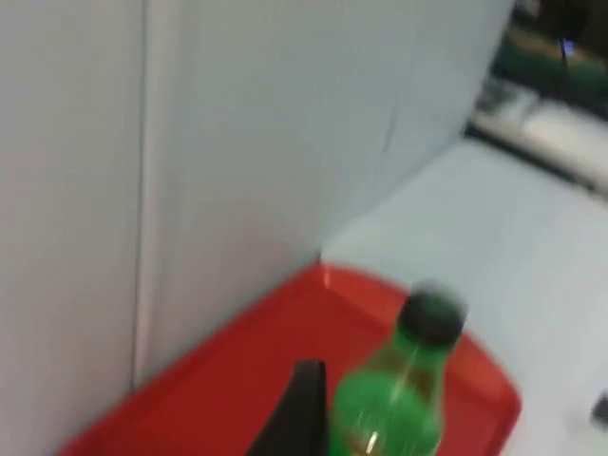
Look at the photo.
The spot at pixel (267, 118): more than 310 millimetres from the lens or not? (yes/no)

Yes.

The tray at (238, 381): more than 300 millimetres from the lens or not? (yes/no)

Yes.

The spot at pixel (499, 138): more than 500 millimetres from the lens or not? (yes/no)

Yes.

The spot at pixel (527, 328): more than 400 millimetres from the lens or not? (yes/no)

Yes.

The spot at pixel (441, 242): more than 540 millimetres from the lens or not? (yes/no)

Yes.

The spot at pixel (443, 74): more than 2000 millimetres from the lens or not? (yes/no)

No.

